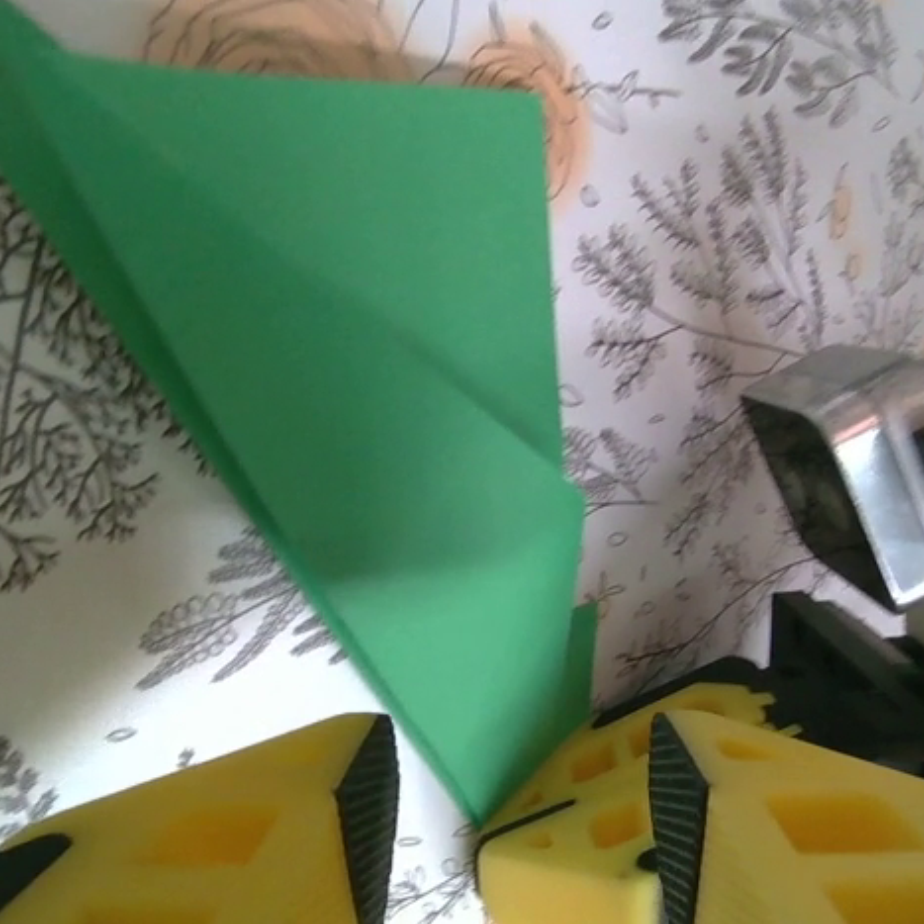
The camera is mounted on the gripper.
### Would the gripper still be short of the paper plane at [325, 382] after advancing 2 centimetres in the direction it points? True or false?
true

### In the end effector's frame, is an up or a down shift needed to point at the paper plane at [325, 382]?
up

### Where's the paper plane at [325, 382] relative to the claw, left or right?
left

